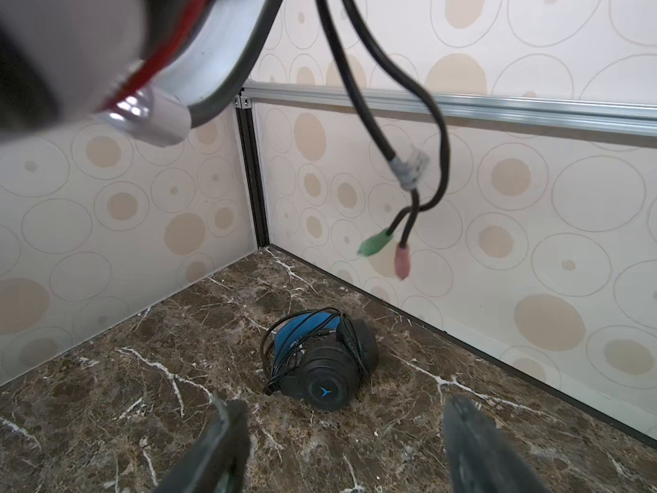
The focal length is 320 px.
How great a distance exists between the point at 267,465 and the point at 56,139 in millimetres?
643

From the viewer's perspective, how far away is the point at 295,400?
1.795 feet

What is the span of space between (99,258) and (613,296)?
0.957m

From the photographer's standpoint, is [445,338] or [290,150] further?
[290,150]

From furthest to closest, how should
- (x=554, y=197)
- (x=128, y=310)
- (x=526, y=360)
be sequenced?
(x=128, y=310) > (x=526, y=360) > (x=554, y=197)

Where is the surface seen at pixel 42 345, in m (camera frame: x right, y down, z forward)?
(-0.578, 0.187, 0.688)

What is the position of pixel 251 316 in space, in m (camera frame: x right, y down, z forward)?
(-0.169, 0.143, 0.718)

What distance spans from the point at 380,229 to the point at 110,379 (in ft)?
1.906

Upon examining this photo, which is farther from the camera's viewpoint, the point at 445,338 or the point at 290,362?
the point at 445,338

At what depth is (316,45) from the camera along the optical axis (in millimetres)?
627

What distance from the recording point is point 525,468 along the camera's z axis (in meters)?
0.064

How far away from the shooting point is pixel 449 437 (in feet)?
0.298

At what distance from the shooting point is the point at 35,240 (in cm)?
62.8

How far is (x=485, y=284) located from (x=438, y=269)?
93 millimetres

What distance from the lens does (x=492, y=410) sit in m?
0.509

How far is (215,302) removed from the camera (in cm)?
76.4

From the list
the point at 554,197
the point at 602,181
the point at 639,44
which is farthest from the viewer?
the point at 554,197

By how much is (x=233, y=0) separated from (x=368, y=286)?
2.248 ft

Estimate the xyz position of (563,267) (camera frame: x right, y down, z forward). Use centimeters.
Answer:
(37.4, 3.0, 47.9)

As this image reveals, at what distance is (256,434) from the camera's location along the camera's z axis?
1.653ft

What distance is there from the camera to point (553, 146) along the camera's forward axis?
42.6 centimetres

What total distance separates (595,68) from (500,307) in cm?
38.3

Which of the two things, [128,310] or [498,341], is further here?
[128,310]
